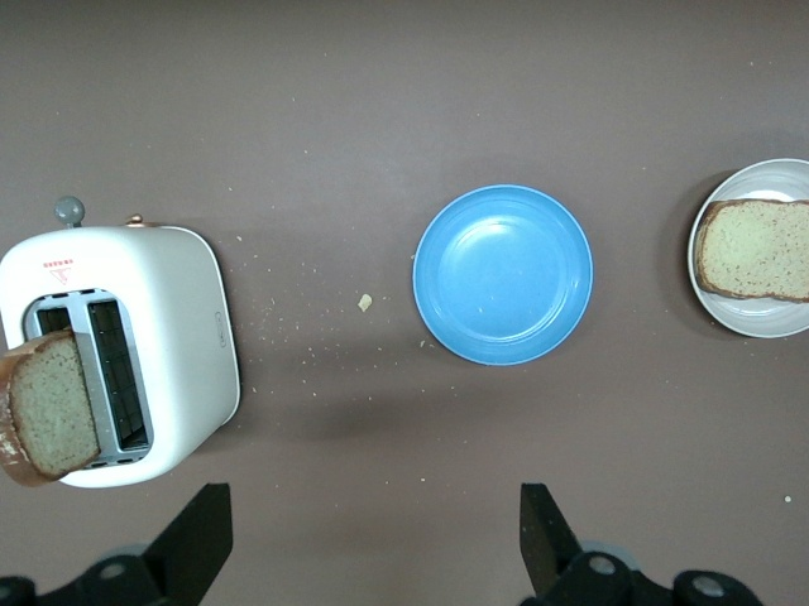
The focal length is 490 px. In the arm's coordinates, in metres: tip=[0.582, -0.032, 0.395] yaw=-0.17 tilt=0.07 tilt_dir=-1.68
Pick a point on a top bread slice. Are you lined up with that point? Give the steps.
Top bread slice: at (48, 441)
Where the gripper would land: (398, 308)
Gap right in the picture ≈ -0.257 m
Gap up in the picture ≈ -0.060 m
Picture right, in the arm's axes = (cos(yaw), sin(yaw)) = (cos(-0.17), sin(-0.17)) = (0.986, -0.169)
Picture up, in the arm's axes = (-sin(yaw), cos(yaw)) = (0.169, 0.986)
Move = gap right × picture right + gap up × picture up = -0.257 × (0.986, -0.169) + (-0.060) × (0.169, 0.986) = (-0.264, -0.016) m
Goal = tip + move = (0.582, -0.032) + (-0.264, -0.016) = (0.318, -0.048) m
Length of the move = √((-0.264)² + (-0.016)²) = 0.264 m
Lined up (within 0.02 m)? 0.264 ≥ 0.02, so no
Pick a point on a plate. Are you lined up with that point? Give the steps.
Plate: at (503, 259)
Where the gripper would land: (398, 308)
Gap right in the picture ≈ 0.119 m
Gap up in the picture ≈ 0.054 m
Picture right, in the arm's axes = (cos(yaw), sin(yaw)) = (cos(-0.17), sin(-0.17)) = (0.986, -0.169)
Picture up, in the arm's axes = (-sin(yaw), cos(yaw)) = (0.169, 0.986)
Move = gap right × picture right + gap up × picture up = 0.119 × (0.986, -0.169) + 0.054 × (0.169, 0.986) = (0.126, 0.033) m
Goal = tip + move = (0.582, -0.032) + (0.126, 0.033) = (0.708, 0.001) m
Length of the move = √(0.126² + 0.033²) = 0.130 m
Lined up (within 0.02 m)? 0.130 ≥ 0.02, so no
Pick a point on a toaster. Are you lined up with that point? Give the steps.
Toaster: at (135, 287)
Where the gripper would land: (398, 308)
Gap right in the picture ≈ -0.209 m
Gap up in the picture ≈ 0.047 m
Picture right, in the arm's axes = (cos(yaw), sin(yaw)) = (cos(-0.17), sin(-0.17)) = (0.986, -0.169)
Picture up, in the arm's axes = (-sin(yaw), cos(yaw)) = (0.169, 0.986)
Move = gap right × picture right + gap up × picture up = -0.209 × (0.986, -0.169) + 0.047 × (0.169, 0.986) = (-0.198, 0.082) m
Goal = tip + move = (0.582, -0.032) + (-0.198, 0.082) = (0.384, 0.050) m
Length of the move = √((-0.198)² + 0.082²) = 0.214 m
Lined up (within 0.02 m)? 0.214 ≥ 0.02, so no
